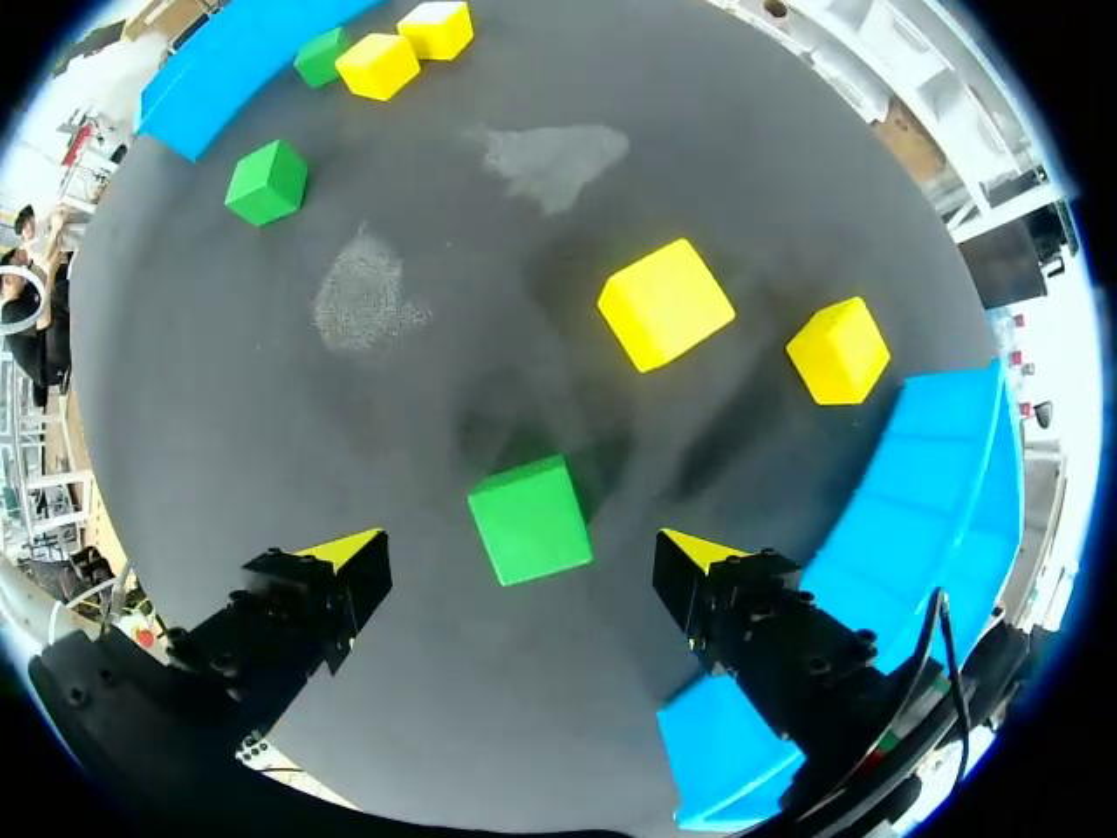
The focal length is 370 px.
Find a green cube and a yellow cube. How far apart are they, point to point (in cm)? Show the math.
Green cube: pixel (529, 522), depth ≈ 9.6 cm
Yellow cube: pixel (665, 304), depth ≈ 9.5 cm
Gap across the image ≈ 7.0 cm
Depth gap = 9.6 − 9.5 = 0.1 cm
Straight-line distance = √(gap across the image² + depth gap²) = √(7.0² + 0.1²) = 7.0 cm
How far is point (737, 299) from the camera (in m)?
0.12
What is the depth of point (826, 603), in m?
0.11
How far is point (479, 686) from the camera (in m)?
0.13
